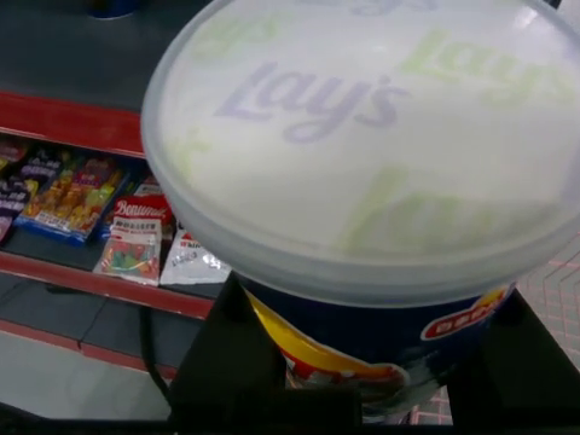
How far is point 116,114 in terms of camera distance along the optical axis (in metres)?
0.356

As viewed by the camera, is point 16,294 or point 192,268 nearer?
point 192,268

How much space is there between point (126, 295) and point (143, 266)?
73 mm

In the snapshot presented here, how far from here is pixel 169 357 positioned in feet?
3.521

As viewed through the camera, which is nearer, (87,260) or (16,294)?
(87,260)

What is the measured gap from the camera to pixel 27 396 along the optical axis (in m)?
1.130

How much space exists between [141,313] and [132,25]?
2.828ft

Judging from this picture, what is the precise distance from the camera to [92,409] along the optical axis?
109.4 cm

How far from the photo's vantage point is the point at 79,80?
38.8 centimetres

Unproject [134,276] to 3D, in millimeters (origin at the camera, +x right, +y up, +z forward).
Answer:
(-279, -106, 741)

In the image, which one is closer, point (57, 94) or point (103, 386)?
point (57, 94)

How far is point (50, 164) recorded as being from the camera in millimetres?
889

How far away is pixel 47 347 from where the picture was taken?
1.192m

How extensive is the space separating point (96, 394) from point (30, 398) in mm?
176

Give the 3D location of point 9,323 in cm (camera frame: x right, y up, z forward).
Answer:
(-78.4, -29.7, 117.9)

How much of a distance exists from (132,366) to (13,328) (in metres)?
0.368

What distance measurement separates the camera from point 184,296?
71.9 centimetres
